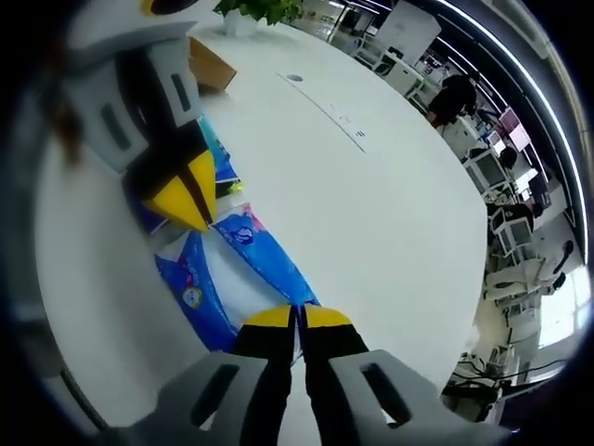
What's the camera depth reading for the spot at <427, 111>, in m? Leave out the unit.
1.964
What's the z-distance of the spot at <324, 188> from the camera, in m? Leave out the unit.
0.251
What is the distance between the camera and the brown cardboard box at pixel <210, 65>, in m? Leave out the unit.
0.197
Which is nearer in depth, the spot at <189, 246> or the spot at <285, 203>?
spot at <189, 246>
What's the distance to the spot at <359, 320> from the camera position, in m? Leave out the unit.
0.191
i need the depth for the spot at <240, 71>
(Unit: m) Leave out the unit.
0.330
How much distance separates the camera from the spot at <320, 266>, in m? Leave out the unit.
0.204
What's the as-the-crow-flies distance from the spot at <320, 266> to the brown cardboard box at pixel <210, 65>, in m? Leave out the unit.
0.312
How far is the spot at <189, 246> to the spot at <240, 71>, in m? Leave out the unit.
0.408
